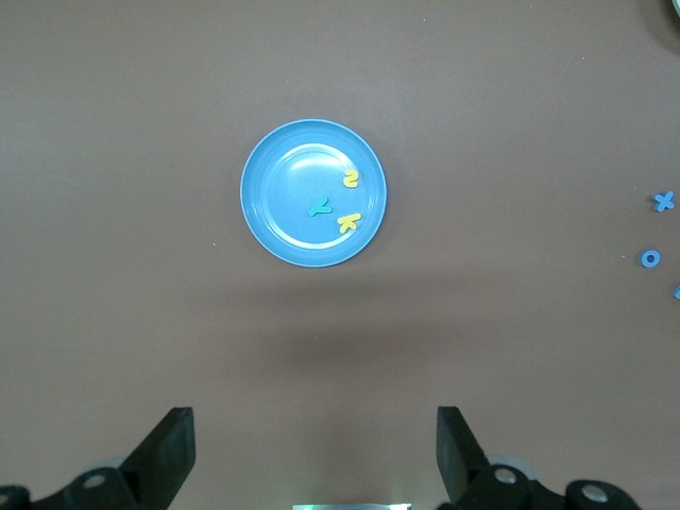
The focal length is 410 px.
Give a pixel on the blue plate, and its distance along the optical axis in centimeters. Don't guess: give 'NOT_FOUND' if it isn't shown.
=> column 287, row 213, 57.5cm
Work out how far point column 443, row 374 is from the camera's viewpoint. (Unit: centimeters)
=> 62.0cm
